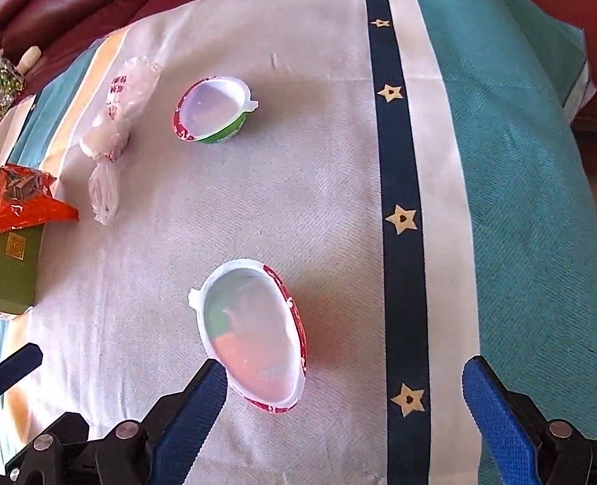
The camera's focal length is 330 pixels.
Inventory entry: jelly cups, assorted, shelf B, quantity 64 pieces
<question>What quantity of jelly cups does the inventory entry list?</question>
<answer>64 pieces</answer>
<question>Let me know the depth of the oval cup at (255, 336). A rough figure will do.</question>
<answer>16cm.</answer>
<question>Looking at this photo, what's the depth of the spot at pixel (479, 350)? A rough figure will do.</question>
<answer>13cm.</answer>
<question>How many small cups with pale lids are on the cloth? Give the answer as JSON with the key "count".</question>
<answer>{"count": 2}</answer>
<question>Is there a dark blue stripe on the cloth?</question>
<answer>Yes, there is.</answer>
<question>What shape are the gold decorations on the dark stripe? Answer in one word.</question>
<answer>Star</answer>
